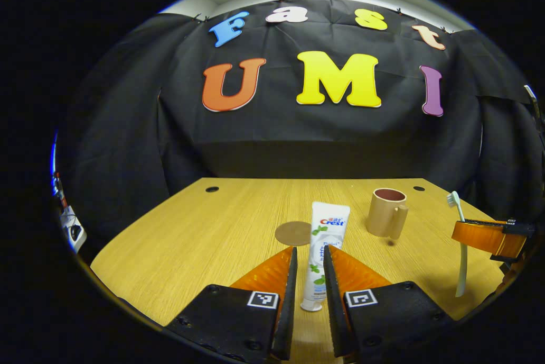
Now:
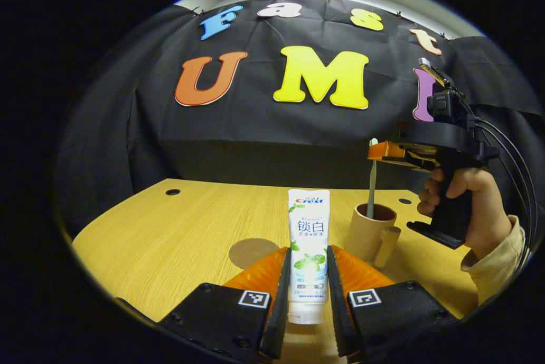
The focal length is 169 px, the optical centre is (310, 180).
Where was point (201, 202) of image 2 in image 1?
[240, 195]
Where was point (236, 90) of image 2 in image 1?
[261, 95]
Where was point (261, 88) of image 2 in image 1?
[284, 92]
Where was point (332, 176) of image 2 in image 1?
[354, 168]
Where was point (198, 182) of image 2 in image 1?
[233, 179]
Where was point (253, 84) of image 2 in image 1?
[276, 89]
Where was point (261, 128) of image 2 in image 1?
[288, 128]
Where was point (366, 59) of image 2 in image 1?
[375, 60]
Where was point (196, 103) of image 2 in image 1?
[226, 108]
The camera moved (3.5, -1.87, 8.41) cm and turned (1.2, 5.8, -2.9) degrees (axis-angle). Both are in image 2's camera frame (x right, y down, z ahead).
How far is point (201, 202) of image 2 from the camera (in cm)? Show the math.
In image 1: (240, 195)
Lens distortion: too large to triangulate
Depth ~ 45.5 cm
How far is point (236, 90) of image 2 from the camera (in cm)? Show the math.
In image 1: (261, 95)
Lens distortion: too large to triangulate
Depth ~ 49.1 cm
